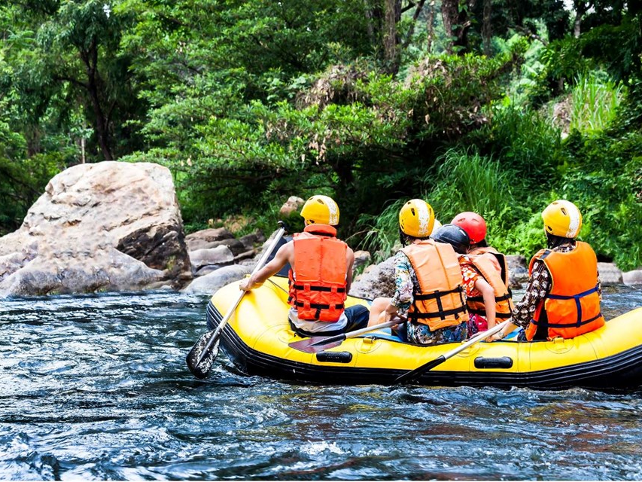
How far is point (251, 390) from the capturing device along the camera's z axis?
4.70 m

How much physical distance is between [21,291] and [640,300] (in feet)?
24.1

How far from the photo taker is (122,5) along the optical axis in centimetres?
1477

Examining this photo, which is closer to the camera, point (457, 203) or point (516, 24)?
point (457, 203)

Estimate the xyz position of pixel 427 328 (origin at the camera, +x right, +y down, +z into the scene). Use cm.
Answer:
(69, 57, 466)

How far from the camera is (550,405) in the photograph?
13.4 ft

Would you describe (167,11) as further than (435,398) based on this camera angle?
Yes

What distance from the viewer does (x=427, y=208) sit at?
466 centimetres

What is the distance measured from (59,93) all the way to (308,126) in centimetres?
927

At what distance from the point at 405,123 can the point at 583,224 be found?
2870mm

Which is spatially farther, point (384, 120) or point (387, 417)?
point (384, 120)

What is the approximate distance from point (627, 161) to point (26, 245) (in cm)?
914

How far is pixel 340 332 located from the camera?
198 inches

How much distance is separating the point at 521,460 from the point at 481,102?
8.36 meters

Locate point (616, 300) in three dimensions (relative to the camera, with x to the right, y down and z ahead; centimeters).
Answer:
(314, 63, 760)

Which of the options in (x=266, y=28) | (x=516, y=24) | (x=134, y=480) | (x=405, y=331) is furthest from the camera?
(x=516, y=24)

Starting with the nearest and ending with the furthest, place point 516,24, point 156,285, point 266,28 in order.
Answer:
point 156,285
point 266,28
point 516,24

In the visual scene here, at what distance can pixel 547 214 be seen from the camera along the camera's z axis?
172 inches

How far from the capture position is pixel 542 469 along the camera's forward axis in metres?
3.10

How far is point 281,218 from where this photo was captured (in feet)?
45.2

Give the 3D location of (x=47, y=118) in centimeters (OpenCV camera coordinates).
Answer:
(-808, -361, 2140)

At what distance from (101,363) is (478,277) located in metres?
2.85

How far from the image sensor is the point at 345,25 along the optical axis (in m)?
12.8
